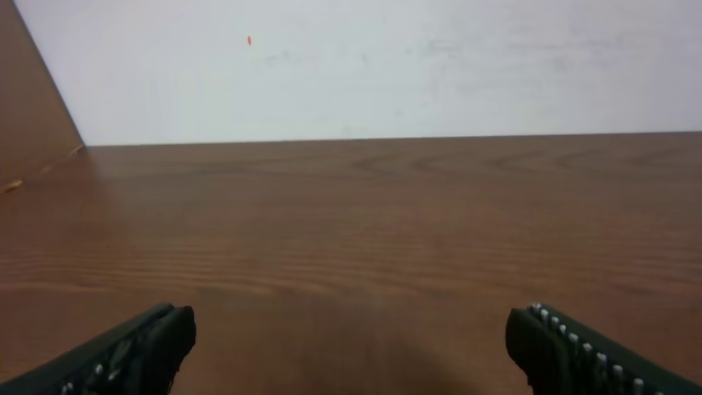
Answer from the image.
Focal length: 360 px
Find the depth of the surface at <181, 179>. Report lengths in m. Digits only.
0.521
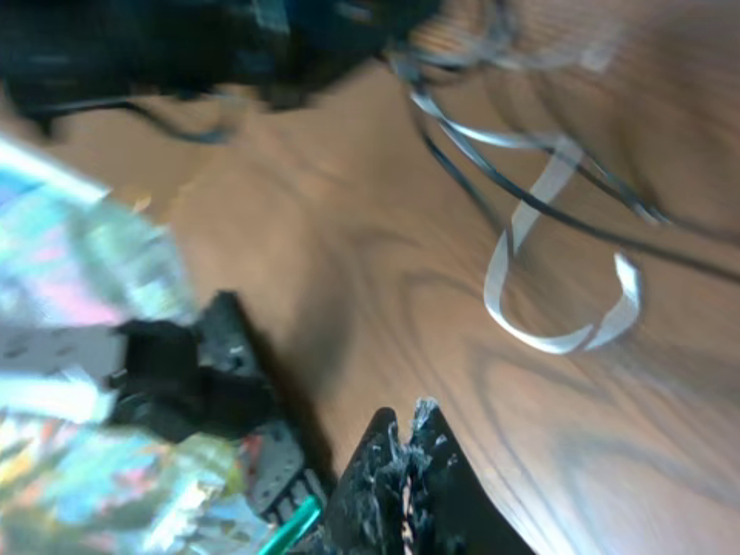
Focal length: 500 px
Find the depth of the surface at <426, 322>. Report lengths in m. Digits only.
0.432
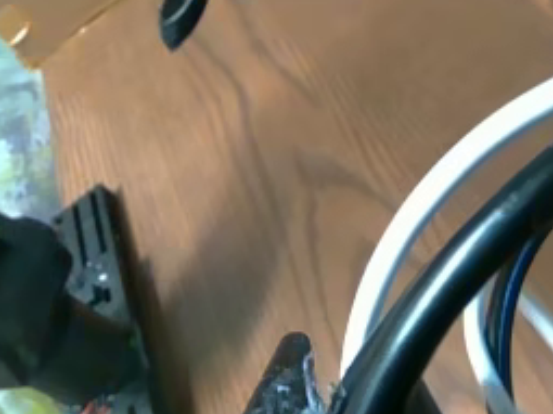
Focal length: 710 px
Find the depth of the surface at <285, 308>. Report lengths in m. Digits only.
0.491
